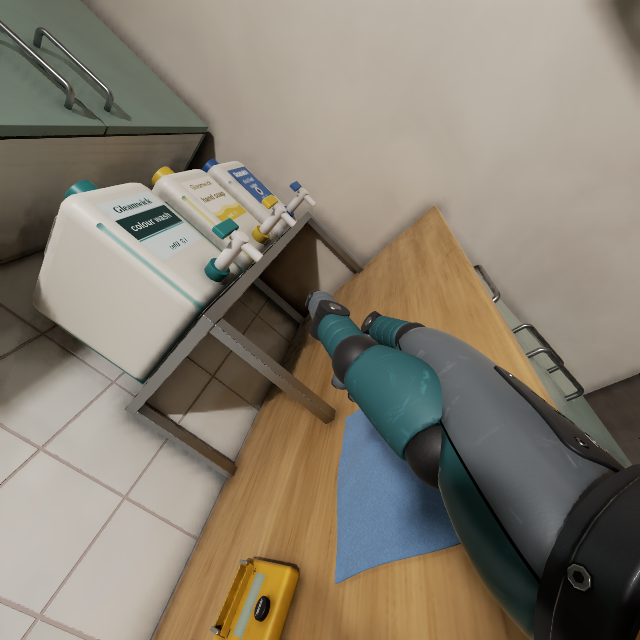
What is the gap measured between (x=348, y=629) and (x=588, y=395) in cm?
126.3

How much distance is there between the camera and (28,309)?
56.6cm

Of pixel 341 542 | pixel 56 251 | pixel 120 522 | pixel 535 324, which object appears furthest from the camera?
pixel 535 324

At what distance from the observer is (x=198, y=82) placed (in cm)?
81.8

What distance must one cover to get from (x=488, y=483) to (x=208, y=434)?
2.282ft

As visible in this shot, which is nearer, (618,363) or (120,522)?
(120,522)

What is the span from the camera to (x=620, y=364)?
1006 millimetres

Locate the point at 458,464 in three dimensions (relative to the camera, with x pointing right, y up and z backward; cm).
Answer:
(3.5, -3.6, -7.6)

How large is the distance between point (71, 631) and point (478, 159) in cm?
117.3

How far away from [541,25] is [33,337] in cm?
119.1

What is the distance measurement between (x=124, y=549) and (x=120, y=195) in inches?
21.52

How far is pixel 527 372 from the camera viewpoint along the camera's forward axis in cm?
27.1

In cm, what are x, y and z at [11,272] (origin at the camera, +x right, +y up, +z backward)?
(-59.5, 9.2, -58.2)

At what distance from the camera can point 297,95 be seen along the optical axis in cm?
78.9

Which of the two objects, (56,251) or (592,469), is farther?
(56,251)

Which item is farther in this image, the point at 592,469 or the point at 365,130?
the point at 365,130

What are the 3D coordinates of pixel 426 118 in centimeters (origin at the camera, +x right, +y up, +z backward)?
(26.9, 50.8, -76.2)

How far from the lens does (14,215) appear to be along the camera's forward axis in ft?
1.701

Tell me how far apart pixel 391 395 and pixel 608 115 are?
100.4 centimetres

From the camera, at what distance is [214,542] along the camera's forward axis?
49.3 centimetres

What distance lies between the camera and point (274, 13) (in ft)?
2.342

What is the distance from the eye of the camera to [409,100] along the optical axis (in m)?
0.750

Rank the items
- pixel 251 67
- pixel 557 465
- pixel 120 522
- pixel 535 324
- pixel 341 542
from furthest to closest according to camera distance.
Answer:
1. pixel 535 324
2. pixel 251 67
3. pixel 120 522
4. pixel 341 542
5. pixel 557 465
